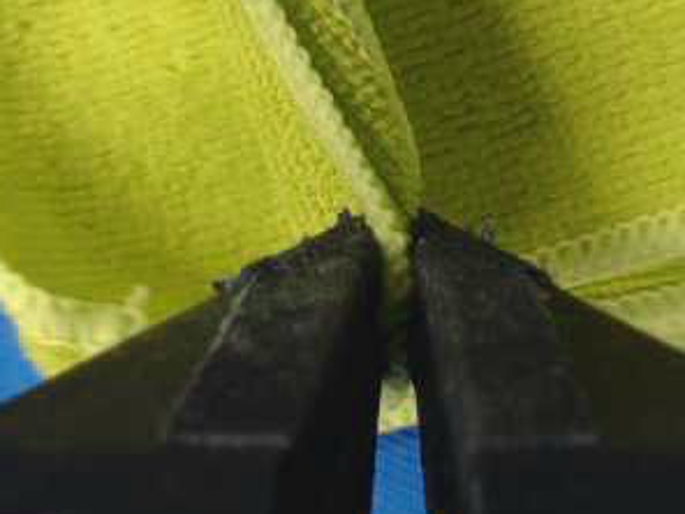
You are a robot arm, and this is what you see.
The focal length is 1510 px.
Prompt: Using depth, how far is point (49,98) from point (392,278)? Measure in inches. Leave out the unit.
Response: 2.3

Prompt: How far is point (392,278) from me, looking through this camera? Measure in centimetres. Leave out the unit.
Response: 13.8

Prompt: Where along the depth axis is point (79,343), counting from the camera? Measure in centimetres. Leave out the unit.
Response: 16.9

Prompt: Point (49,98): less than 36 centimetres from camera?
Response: Yep

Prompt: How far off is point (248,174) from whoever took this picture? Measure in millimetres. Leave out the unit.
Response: 173

